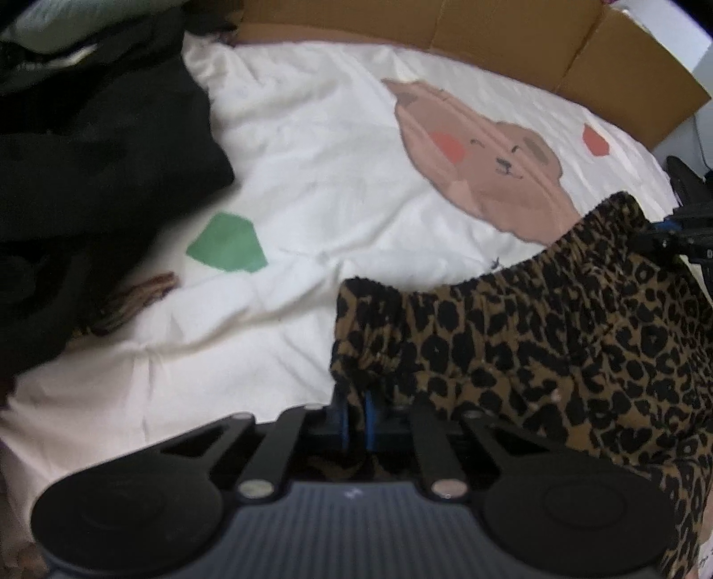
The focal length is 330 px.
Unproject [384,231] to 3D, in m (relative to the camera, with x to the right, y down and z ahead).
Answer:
(0.018, -0.045, 0.201)

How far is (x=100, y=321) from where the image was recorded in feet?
0.48

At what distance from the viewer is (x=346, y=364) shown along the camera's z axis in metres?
0.14

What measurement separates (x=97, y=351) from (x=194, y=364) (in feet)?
0.21

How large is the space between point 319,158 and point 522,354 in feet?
0.61

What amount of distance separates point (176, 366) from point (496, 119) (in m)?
0.34

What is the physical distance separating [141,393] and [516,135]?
14.50 inches

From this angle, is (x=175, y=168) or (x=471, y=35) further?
(x=471, y=35)

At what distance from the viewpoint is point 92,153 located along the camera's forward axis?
0.14 m

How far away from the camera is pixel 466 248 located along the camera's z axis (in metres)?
0.20

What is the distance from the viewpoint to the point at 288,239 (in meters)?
0.19

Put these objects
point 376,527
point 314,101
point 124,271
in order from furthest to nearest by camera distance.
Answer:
point 314,101 > point 124,271 > point 376,527

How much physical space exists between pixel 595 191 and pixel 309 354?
320mm

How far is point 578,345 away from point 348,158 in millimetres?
203

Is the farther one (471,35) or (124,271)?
(471,35)

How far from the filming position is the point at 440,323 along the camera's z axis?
0.541 feet

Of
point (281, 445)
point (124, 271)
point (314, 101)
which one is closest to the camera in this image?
point (281, 445)

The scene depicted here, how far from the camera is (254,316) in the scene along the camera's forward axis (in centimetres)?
17.1

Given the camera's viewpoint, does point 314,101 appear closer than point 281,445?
No

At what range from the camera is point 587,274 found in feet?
0.63

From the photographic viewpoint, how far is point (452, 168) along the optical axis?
22.9 centimetres

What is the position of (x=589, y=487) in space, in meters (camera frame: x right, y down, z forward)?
(0.048, 0.038, 0.047)

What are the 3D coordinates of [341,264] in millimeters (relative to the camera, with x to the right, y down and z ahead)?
(-8, -23, 187)
